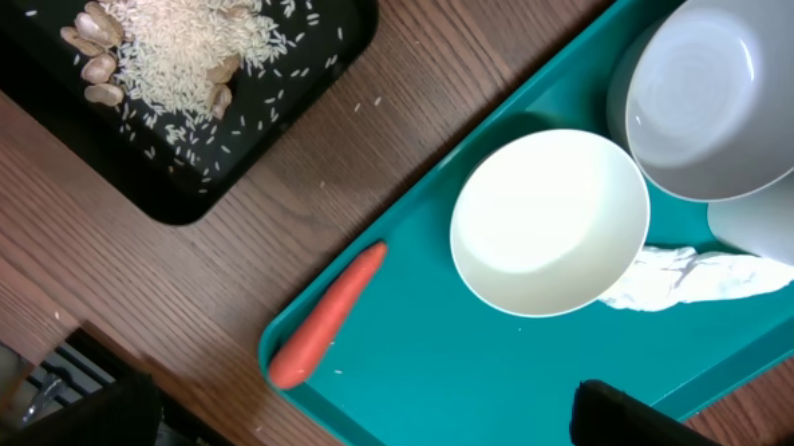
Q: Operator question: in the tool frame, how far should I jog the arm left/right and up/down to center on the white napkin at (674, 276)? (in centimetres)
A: The sideways and vertical offset from the gripper's axis to the white napkin at (674, 276) is 22.0 cm to the right and 8.6 cm down.
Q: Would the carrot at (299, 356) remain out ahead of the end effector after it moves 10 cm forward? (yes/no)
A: Yes.
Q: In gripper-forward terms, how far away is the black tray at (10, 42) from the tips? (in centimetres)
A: The forward distance from the fingertips along the gripper's pointing direction to the black tray at (10, 42) is 22.1 cm.
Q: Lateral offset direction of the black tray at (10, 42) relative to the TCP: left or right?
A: Aligning the TCP with the black tray at (10, 42) requires a shift to the left.
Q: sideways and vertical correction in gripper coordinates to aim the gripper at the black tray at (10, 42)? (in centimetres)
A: The sideways and vertical offset from the gripper's axis to the black tray at (10, 42) is 22.0 cm to the left and 6.6 cm up.
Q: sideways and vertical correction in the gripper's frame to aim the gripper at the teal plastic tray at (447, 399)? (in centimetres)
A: The in-plane displacement from the gripper axis to the teal plastic tray at (447, 399) amounts to 6.9 cm to the right and 20.9 cm down.
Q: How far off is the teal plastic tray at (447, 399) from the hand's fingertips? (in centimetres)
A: Measured at the fingertips, my distance to the teal plastic tray at (447, 399) is 29.6 cm.
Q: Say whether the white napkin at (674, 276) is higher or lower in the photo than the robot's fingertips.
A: The white napkin at (674, 276) is higher in the photo.
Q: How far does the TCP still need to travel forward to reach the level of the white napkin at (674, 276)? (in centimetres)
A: Projected onto the approach axis, the distance from the fingertips to the white napkin at (674, 276) comes to 19.5 cm.
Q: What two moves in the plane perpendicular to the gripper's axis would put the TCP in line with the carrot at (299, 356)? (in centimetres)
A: To center the carrot at (299, 356) on the tool axis, the gripper moves 4.9 cm to the left and 14.2 cm down.
